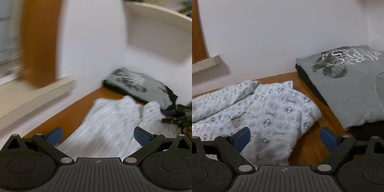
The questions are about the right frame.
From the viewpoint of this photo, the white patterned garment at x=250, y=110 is 234 mm away.
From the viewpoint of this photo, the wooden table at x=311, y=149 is 150 mm away.
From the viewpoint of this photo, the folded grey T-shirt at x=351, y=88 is 188 mm away.
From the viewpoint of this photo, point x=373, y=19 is 348 mm away.
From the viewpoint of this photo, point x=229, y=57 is 385 mm away.
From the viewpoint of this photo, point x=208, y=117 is 232 mm away.
